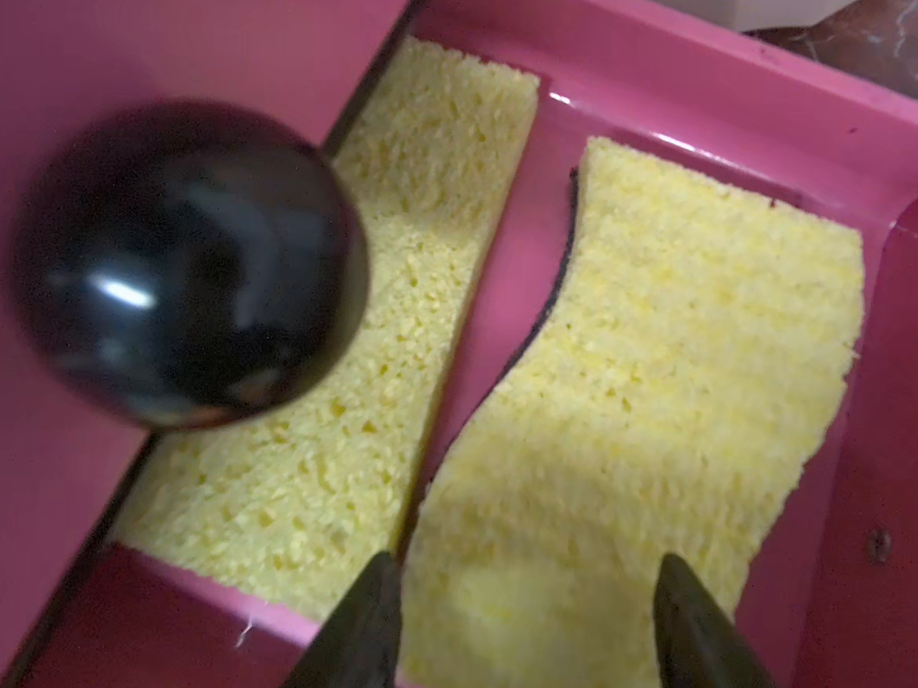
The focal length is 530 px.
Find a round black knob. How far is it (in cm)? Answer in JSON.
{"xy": [188, 265], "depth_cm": 4.3}
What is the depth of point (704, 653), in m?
0.07
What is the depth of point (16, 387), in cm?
5.1
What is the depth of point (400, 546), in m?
0.11
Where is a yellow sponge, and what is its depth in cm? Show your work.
Location: (644, 437)
Endpoints: (493, 392), (774, 521)
Apparent size = sqrt((774 - 493)**2 + (521 - 392)**2) = 309 px
Physical size ~ 5.9 cm
Depth = focal length * physical size / apparent size = 530 * 5.9 / 309 = 10.1 cm
